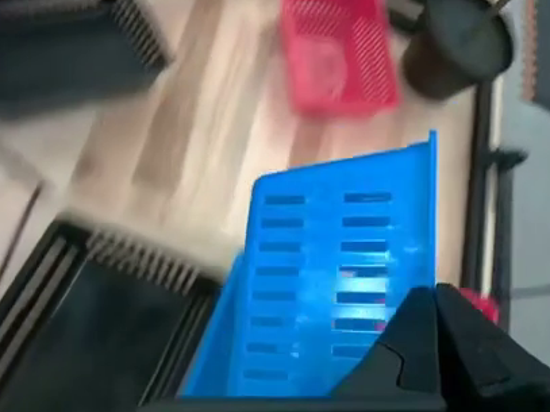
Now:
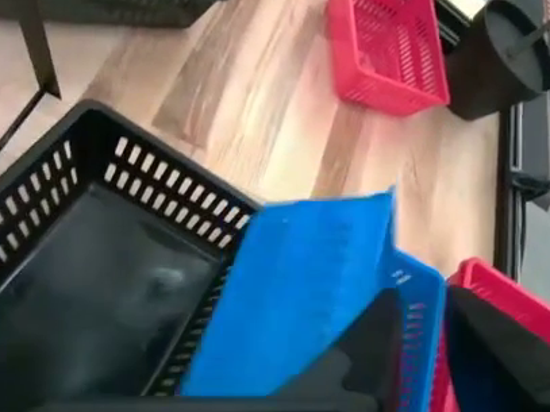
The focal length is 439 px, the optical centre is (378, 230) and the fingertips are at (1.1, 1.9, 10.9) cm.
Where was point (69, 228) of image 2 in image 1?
[72, 297]
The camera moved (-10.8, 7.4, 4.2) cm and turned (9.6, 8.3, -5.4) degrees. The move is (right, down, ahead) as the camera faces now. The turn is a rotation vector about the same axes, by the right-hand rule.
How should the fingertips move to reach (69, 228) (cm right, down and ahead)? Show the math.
In image 1: (72, 297)
Lens distortion: small
Corrected for the turn = (72, 297) rotated by (-9.6, -8.3, 5.4) degrees = (-59, 351)
Shift in x = -59 - 69 = -128 px
Pixels from centre = -59 - 378 = -437 px
Depth = (focal length × move right - pixels from centre × move ahead) / shift = (439 × (-10.8) - (-437) × 4.2) / (-128) = (-4741.2 - (-1835.4)) / (-128) = -2905.8 / (-128) = 22.7 cm
Right of the camera ≈ -16.2 cm
Down from the camera ≈ -0.1 cm
Offset = (right, down, depth) - fingertips = (-16.2, -0.1, 22.7) - (1.1, 1.9, 10.9) = (-17.3, -2.0, 11.8) cm
Is that point where the fingertips would close? no
